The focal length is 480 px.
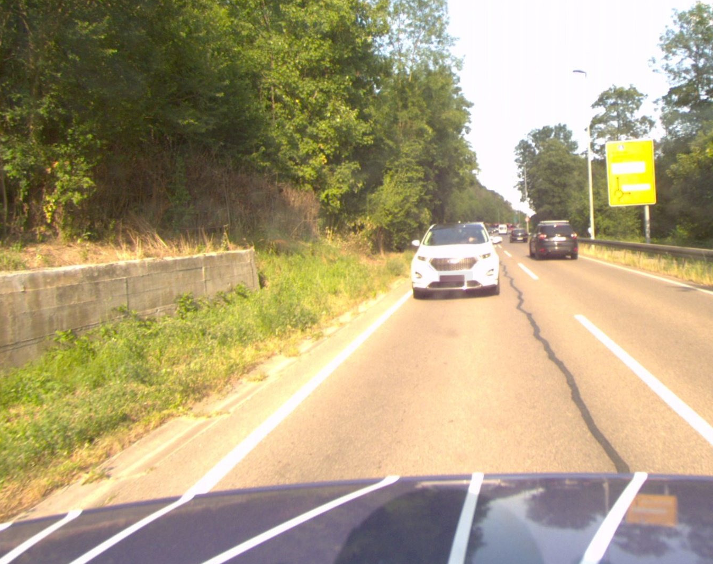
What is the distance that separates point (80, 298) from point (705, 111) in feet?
118

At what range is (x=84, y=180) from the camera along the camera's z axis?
947 centimetres

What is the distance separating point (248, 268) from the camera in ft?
35.0

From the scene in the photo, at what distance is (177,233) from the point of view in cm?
1143

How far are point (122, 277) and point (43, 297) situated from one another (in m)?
1.16

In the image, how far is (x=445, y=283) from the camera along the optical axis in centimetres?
985

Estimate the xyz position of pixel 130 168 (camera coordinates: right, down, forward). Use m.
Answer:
(-3.96, -2.15, 10.11)

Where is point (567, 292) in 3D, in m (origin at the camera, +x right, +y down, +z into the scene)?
(5.08, 0.29, 10.83)

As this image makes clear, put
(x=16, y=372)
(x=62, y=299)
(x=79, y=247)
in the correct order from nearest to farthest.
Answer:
(x=16, y=372), (x=62, y=299), (x=79, y=247)

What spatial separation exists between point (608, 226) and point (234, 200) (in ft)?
108

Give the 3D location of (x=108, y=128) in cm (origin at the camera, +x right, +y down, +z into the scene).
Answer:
(-384, -255, 892)

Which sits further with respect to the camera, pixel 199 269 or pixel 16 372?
pixel 199 269

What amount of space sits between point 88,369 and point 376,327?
13.6 feet

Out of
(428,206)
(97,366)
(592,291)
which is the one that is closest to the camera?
(97,366)

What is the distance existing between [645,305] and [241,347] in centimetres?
716

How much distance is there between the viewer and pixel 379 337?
7.82 meters

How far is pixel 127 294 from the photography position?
24.3 ft

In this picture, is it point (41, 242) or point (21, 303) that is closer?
point (21, 303)

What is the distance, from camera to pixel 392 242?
2452cm

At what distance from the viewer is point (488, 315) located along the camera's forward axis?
872cm

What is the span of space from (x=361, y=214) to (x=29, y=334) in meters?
17.3

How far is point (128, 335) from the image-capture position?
7431mm

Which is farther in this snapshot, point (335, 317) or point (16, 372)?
point (335, 317)
